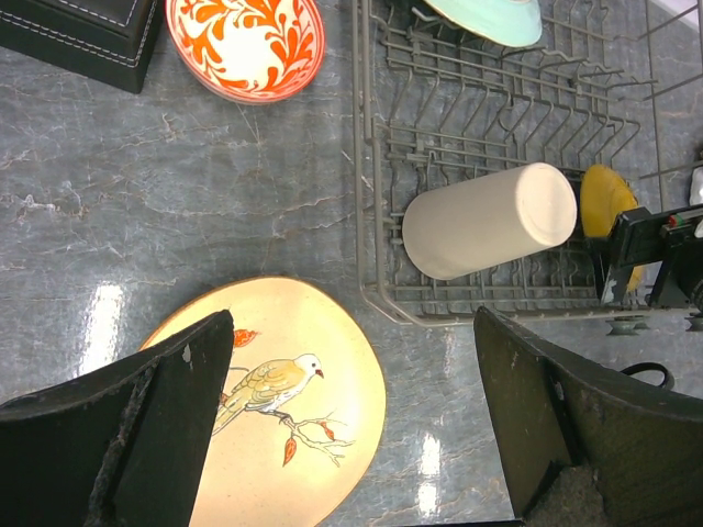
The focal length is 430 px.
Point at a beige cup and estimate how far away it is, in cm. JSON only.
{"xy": [479, 224], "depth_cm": 31.5}
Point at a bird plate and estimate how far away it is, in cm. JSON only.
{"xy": [301, 411], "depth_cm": 35.2}
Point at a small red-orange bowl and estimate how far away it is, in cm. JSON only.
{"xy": [255, 52], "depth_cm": 35.7}
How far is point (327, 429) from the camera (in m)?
0.36
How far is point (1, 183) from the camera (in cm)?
29.2
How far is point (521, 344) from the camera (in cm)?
10.7
